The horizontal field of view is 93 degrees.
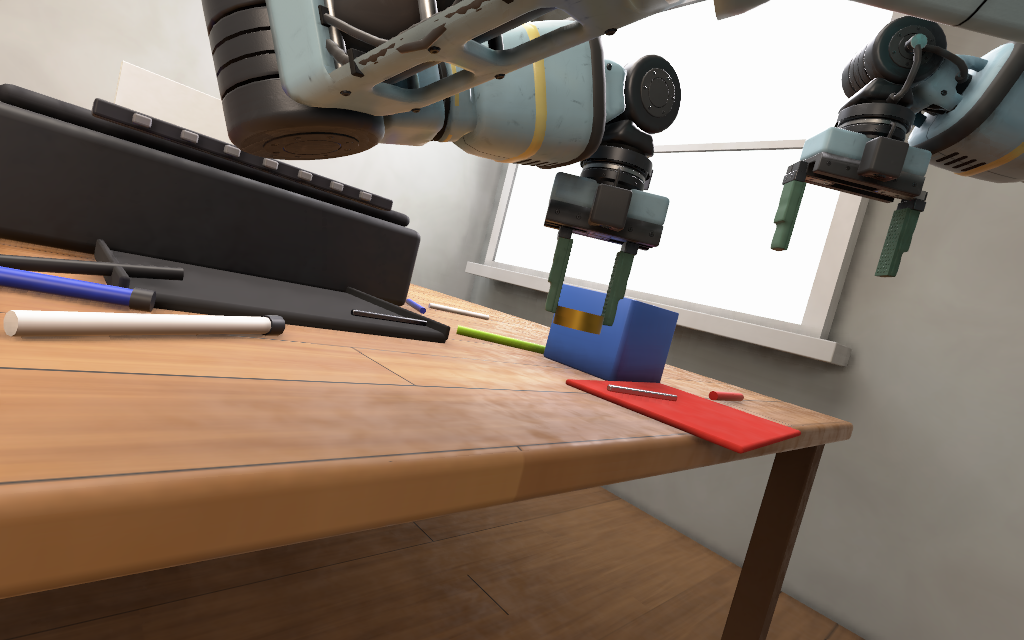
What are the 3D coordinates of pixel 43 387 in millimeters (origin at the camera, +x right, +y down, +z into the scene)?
(-228, 33, 237)

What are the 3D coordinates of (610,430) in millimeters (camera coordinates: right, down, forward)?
(89, 100, 439)

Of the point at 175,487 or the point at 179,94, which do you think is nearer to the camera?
the point at 175,487

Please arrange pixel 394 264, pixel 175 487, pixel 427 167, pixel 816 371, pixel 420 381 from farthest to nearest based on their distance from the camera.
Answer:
pixel 427 167, pixel 816 371, pixel 394 264, pixel 420 381, pixel 175 487

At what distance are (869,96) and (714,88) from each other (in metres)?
1.907

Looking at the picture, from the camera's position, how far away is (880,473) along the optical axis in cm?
164.5

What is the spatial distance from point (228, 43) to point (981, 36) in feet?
7.577

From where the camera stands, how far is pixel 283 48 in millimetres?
262

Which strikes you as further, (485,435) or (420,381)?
(420,381)

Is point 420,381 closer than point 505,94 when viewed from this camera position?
No

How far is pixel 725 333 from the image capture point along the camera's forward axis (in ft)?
6.045

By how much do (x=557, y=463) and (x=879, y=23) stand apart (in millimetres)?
2224

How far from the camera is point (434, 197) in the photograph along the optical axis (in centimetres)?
295.0

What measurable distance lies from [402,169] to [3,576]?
110.82 inches

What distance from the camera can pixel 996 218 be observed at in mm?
1527

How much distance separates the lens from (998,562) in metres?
1.427

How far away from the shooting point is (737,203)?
201.6 centimetres

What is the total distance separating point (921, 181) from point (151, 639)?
1.444 metres

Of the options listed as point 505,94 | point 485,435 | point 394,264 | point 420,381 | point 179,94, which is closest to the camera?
point 485,435

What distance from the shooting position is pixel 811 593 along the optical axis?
5.698 ft

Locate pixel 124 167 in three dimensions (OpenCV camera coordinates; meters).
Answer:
(-0.548, -0.216, 0.688)

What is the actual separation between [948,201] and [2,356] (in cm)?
222.8

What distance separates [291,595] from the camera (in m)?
1.164
